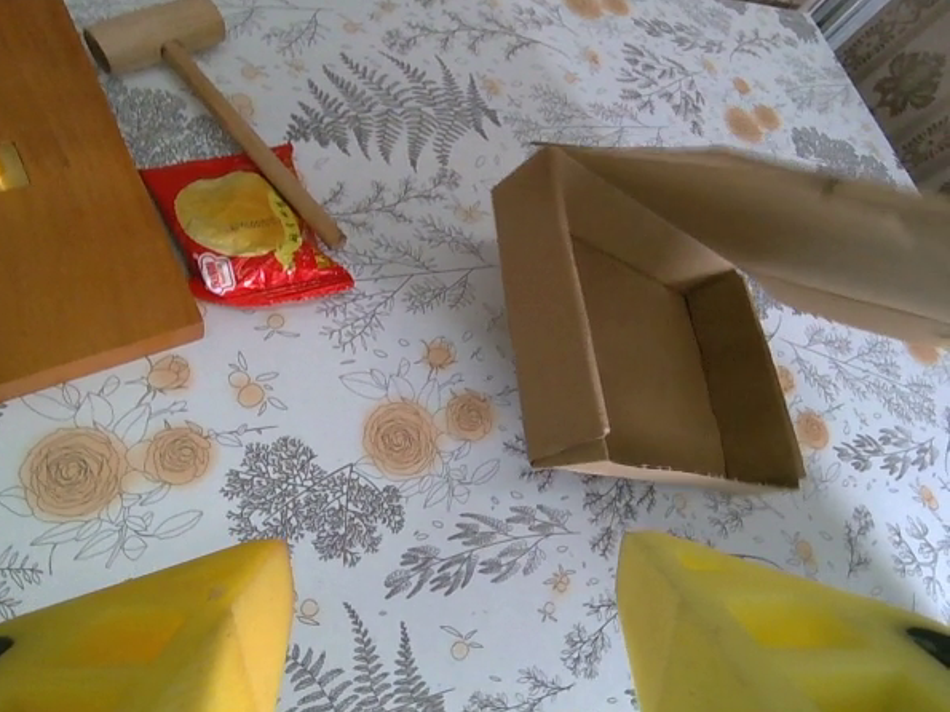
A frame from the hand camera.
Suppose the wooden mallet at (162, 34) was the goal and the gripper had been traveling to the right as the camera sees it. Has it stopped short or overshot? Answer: overshot
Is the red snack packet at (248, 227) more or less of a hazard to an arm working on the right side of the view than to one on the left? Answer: less
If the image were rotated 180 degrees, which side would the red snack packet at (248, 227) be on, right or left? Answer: right
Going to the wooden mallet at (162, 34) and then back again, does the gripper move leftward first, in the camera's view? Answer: yes
